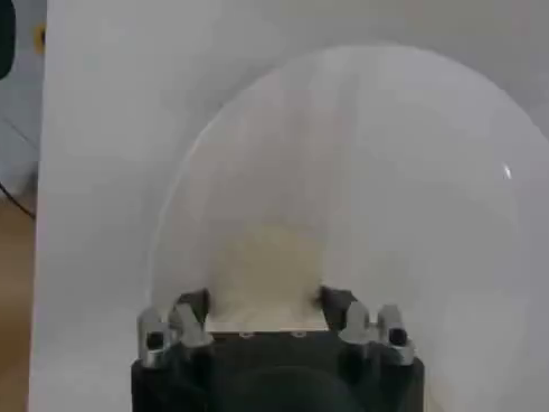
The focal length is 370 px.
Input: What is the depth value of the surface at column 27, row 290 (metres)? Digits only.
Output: 0.892
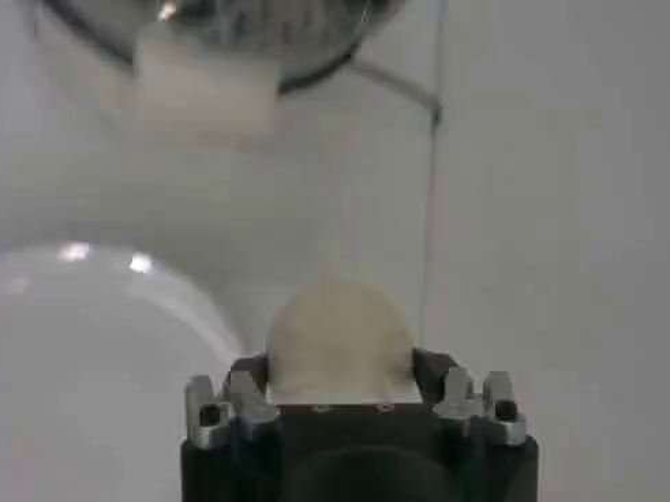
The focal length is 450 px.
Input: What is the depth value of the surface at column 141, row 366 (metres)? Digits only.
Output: 0.399
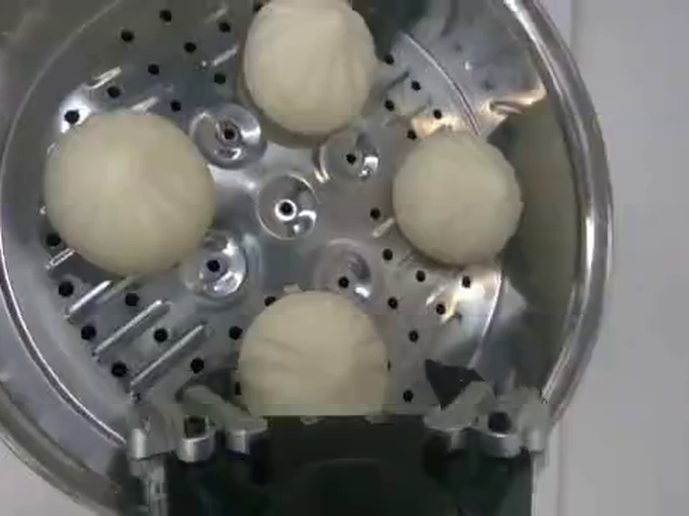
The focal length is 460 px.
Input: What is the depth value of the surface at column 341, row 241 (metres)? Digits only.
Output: 0.257
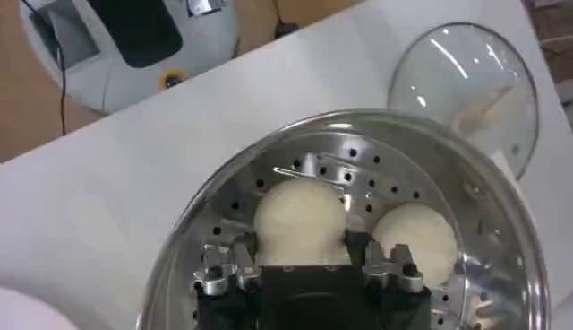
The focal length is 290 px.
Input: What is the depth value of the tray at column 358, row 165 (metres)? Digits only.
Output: 0.267
